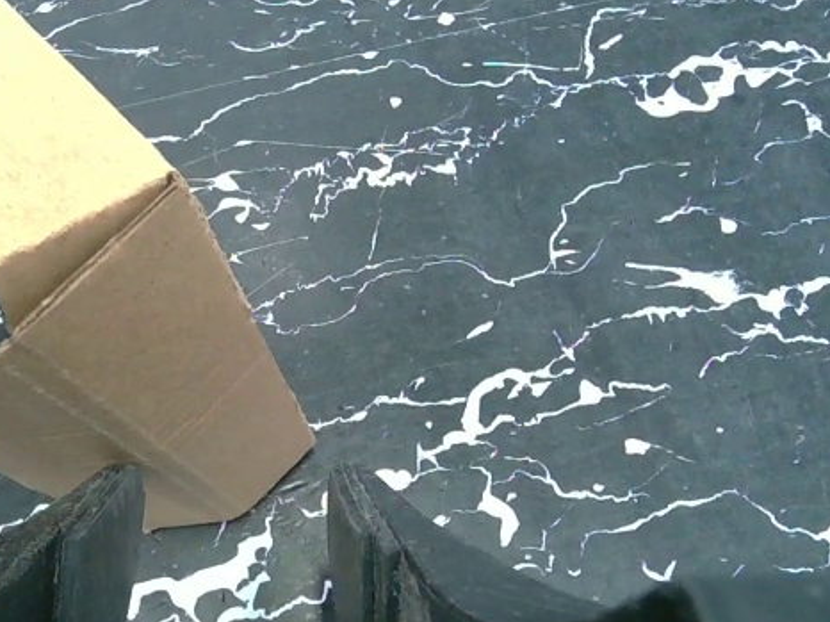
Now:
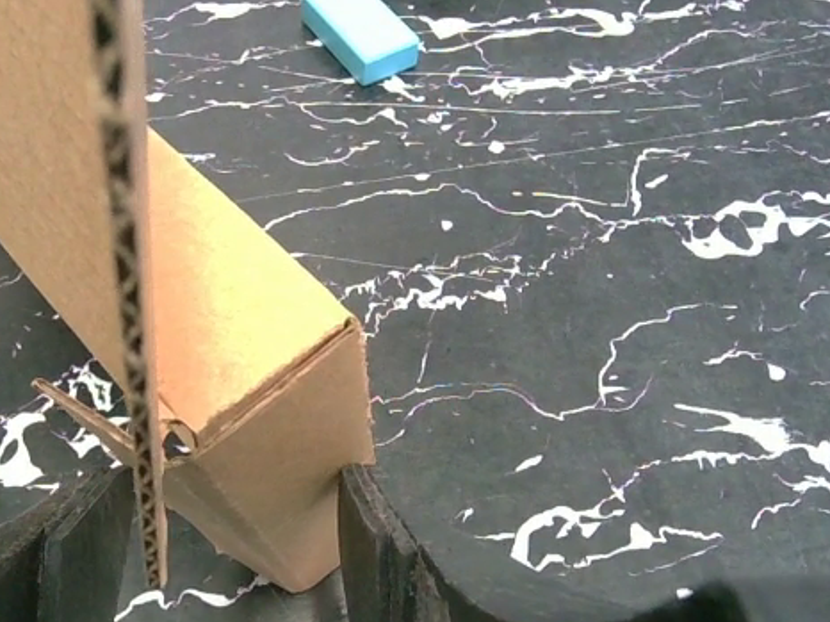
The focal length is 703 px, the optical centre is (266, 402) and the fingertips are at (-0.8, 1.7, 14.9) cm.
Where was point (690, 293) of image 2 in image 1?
[643, 152]
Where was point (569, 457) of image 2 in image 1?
[519, 321]
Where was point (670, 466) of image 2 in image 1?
[620, 323]
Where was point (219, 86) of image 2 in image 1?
out of view
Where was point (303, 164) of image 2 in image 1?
[249, 51]
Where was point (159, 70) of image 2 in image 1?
out of view
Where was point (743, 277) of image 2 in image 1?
[697, 133]
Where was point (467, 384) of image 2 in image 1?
[417, 257]
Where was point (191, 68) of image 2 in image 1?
out of view
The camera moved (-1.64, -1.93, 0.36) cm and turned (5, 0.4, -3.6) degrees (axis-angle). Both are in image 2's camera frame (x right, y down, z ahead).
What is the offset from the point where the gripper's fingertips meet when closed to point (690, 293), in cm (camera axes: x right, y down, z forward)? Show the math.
In image 1: (643, 152)
Lens distortion: small
Corrected for the turn = (643, 152) rotated by (-5, -0.4, 3.6) degrees = (640, 243)
Parallax in x = 640 - 690 = -50 px
Pixels from centre = 640 - 266 = 374 px
Depth = (focal length * move right - pixels from centre * move ahead) / parallax = (703 * (-1.64) - 374 * 0.36) / (-50) = (-1152.92 - 134.64) / (-50) = -1287.56 / (-50) = 25.8 cm
Right of the camera: about 15.7 cm
Down from the camera: about -4.0 cm
From the fingertips = (right, down, depth) - fingertips = (15.7, -4.0, 25.8) - (-0.8, 1.7, 14.9) = (16.5, -5.7, 10.9) cm
Between the fingers? no
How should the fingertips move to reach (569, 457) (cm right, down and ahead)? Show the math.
In image 1: (519, 321)
Lens distortion: small
Corrected for the turn = (519, 321) rotated by (-5, -0.4, 3.6) degrees = (515, 399)
Parallax in y = 399 - 457 = -58 px
Pixels from centre = 399 - 402 = -3 px
Depth = (focal length * move down - pixels from centre * move ahead) / parallax = (703 * (-1.93) - (-3) * 0.36) / (-58) = (-1356.79 - (-1.08)) / (-58) = -1355.71 / (-58) = 23.4 cm
Right of the camera = (x - centre x) * depth / focal length = (569 - 266) * 23.4 / 703 = 10.1 cm
Down from the camera = (y - centre y) * depth / focal length = (457 - 402) * 23.4 / 703 = 1.8 cm
From the fingertips = (right, down, depth) - fingertips = (10.1, 1.8, 23.4) - (-0.8, 1.7, 14.9) = (10.9, 0.1, 8.5) cm
Between the fingers? no
